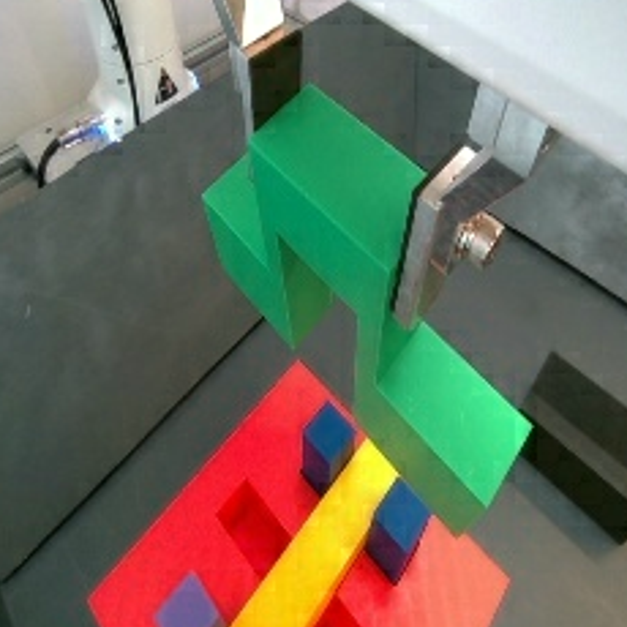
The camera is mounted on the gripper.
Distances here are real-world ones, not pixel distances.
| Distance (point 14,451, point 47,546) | 7 cm |
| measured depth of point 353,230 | 14 cm |
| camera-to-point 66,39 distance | 73 cm |
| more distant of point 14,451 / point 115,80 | point 115,80 |
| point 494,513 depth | 41 cm |
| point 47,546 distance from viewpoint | 39 cm |
